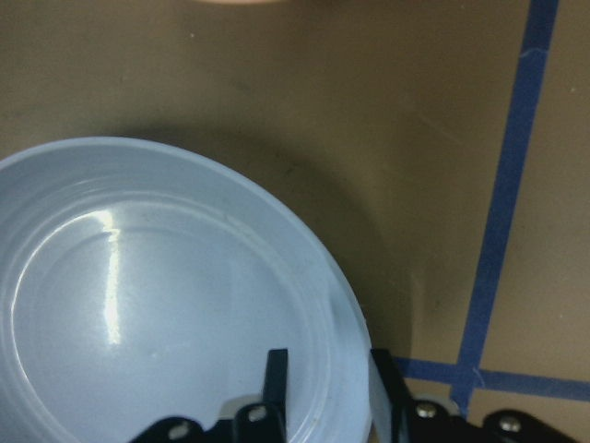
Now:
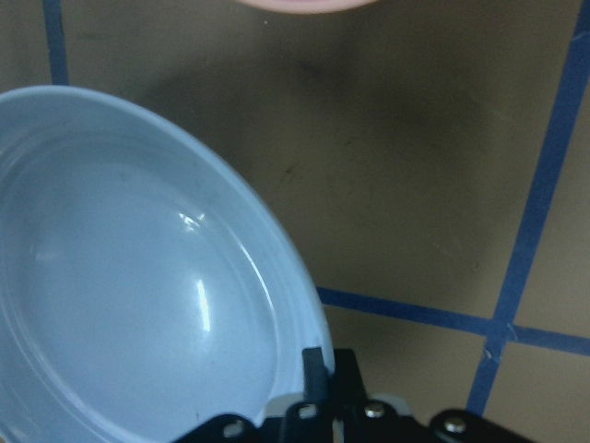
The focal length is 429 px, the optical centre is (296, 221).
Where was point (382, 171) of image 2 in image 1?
[328, 201]
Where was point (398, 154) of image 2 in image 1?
[346, 182]
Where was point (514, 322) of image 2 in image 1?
[480, 366]
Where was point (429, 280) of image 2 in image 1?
[386, 323]
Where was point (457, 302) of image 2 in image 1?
[418, 347]
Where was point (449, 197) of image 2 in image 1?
[403, 229]
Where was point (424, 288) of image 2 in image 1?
[381, 333]
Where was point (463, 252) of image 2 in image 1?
[421, 289]
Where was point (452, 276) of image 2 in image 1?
[410, 317]
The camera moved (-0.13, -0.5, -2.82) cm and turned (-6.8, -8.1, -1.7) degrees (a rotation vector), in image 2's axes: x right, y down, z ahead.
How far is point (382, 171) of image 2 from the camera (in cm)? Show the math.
Match in image 1: (328, 201)
Lens distortion: small
Without the rotation = (328, 201) rotated by (6.8, 8.1, 1.7) degrees = (392, 150)
Parallax in y = 150 - 171 = -21 px
Pixels from centre = 150 - 221 = -71 px
Depth = (focal length × move down - pixels from centre × move ahead) / parallax = (429 × (-0.5) - (-71) × (-2.82)) / (-21) = (-214.5 - 200.22) / (-21) = -414.72 / (-21) = 19.7 cm
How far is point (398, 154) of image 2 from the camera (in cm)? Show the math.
Match in image 1: (346, 182)
Lens distortion: small
Without the rotation = (346, 182) rotated by (6.8, 8.1, 1.7) degrees = (412, 130)
Parallax in y = 130 - 154 = -24 px
Pixels from centre = 130 - 221 = -91 px
Depth = (focal length × move down - pixels from centre × move ahead) / parallax = (429 × (-0.5) - (-91) × (-2.82)) / (-24) = (-214.5 - 256.62) / (-24) = -471.12 / (-24) = 19.6 cm
